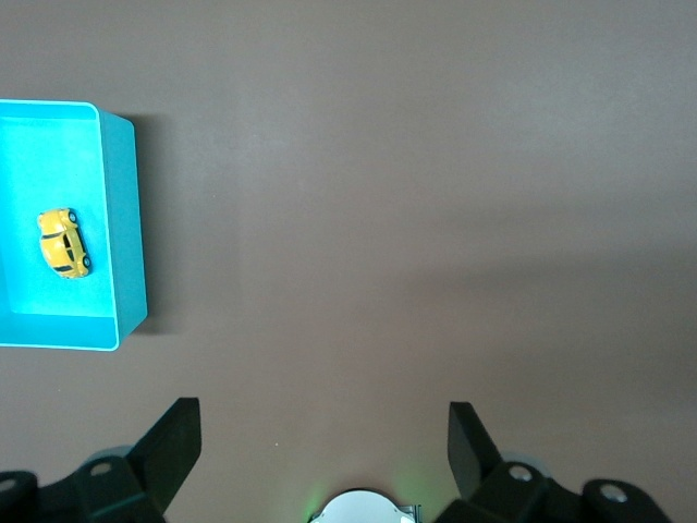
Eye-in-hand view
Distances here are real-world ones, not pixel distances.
Question: Let me check the distance from pixel 452,50 to pixel 634,471.
Answer: 74.2 cm

Question: Which object, pixel 634,471 or pixel 452,50, has more distance to the camera?
Answer: Pixel 634,471

Question: Is pixel 662,330 less than 30 cm away from where the picture was taken? (Y/N)
Answer: N

Question: Could you tell me how far apart pixel 173,74 and pixel 585,298 really are?
Answer: 68.8 cm

